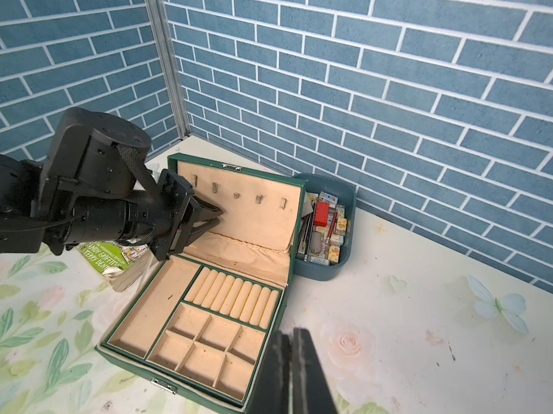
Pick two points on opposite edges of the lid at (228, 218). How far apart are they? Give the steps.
Physical size ≈ 17.7 cm
Opposite edges: (219, 265), (240, 167)
Size in the image = √((240 − 219)² + (265 − 167)²) = 100 px
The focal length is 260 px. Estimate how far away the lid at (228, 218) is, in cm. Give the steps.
Depth = focal length × physical size / size in the image = 260 × 17.7 / 100 = 46.0 cm
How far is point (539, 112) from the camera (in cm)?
40.0
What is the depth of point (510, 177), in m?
0.467
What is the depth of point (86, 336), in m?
0.418
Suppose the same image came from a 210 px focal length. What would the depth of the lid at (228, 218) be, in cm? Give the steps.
Depth = focal length × physical size / size in the image = 210 × 17.7 / 100 = 37.2 cm
